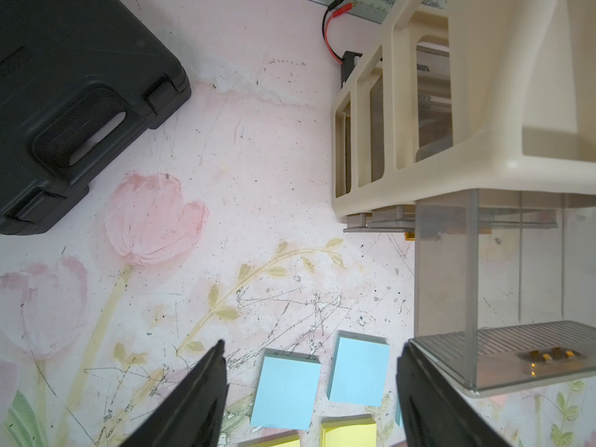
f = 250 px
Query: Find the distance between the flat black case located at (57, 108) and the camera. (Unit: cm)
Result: About 25.1 cm.
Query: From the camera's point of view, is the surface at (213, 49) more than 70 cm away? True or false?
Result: False.
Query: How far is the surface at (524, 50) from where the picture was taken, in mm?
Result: About 100 mm.
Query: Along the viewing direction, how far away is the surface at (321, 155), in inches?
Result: About 14.1 in.
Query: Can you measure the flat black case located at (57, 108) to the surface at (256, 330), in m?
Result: About 0.300 m.
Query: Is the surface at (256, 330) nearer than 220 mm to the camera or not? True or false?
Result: False.
